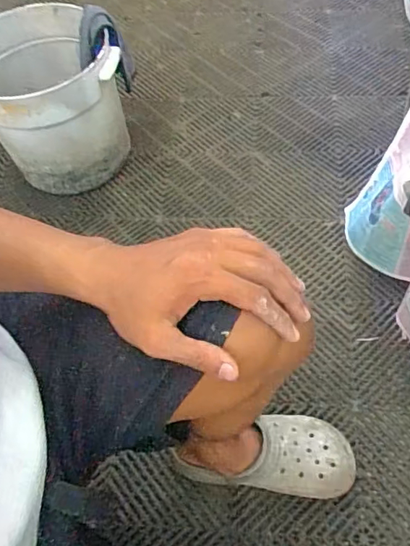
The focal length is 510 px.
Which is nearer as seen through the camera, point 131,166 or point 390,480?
point 390,480

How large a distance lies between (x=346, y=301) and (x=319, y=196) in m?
0.266

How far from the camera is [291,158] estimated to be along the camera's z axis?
1196mm

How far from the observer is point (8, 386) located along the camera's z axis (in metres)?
0.464

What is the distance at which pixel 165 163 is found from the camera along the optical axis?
1.229 metres

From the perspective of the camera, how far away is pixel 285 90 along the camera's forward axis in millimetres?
1330

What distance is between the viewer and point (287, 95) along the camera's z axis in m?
1.305

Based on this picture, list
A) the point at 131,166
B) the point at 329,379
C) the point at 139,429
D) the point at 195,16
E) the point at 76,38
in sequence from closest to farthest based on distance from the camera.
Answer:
1. the point at 139,429
2. the point at 329,379
3. the point at 76,38
4. the point at 131,166
5. the point at 195,16

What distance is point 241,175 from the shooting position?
3.911ft

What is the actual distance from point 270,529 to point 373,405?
261 millimetres

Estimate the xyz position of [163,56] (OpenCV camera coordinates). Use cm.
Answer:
(-11.8, -62.1, 144.3)

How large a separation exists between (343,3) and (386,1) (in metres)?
0.139

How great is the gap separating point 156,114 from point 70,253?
97.7cm

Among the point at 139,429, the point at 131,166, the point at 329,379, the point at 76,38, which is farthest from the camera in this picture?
the point at 131,166

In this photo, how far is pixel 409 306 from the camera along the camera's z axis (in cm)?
81.2

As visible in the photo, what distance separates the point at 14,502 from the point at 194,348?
0.186 metres

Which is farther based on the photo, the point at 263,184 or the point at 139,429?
the point at 263,184

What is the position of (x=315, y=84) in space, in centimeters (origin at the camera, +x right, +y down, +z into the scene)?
(29.8, -50.8, 133.2)

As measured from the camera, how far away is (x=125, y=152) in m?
1.158

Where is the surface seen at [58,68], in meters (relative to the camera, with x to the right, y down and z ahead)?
(-0.316, -0.446, 1.114)

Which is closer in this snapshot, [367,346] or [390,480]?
[390,480]

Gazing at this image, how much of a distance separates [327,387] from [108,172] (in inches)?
26.26

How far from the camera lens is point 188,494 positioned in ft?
2.684
